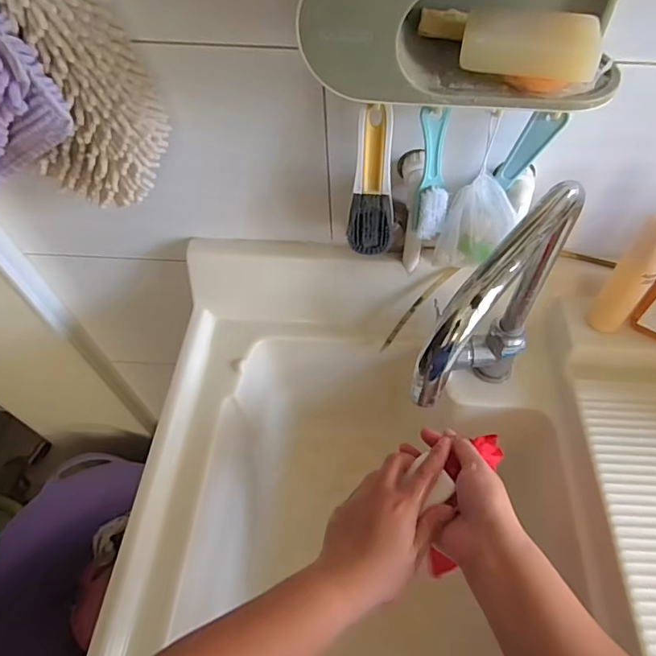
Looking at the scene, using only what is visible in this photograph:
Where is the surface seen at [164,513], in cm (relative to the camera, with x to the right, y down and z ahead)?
(-16.9, 19.3, 54.4)

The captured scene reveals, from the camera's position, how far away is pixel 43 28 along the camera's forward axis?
387 millimetres

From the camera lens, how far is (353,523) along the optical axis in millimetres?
414

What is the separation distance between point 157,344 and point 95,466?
32.6 cm

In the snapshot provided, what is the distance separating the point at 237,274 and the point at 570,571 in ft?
1.700

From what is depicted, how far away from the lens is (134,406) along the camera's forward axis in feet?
3.288

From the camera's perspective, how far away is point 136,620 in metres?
0.496

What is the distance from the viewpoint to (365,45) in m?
0.319

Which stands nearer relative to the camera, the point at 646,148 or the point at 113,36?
the point at 113,36

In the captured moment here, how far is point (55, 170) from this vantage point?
51.4 centimetres

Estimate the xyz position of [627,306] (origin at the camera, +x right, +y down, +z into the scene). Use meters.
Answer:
(0.343, -0.025, 0.532)

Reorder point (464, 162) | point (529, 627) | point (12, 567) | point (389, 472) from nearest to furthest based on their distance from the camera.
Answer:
point (529, 627) → point (389, 472) → point (464, 162) → point (12, 567)

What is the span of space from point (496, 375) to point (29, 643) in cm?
101.6

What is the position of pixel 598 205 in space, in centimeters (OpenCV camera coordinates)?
(33.3, -15.0, 56.6)

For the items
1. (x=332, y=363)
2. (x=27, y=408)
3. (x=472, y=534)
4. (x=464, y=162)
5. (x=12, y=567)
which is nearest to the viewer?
(x=472, y=534)

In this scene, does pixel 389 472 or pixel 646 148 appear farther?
pixel 646 148

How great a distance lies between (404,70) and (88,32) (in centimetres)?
26.0

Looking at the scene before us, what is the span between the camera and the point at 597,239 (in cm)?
58.1

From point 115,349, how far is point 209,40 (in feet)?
2.087

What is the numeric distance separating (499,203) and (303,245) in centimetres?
26.8

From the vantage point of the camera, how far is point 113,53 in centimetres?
41.7

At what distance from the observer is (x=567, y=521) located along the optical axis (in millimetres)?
534

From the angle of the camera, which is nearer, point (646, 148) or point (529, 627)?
point (529, 627)
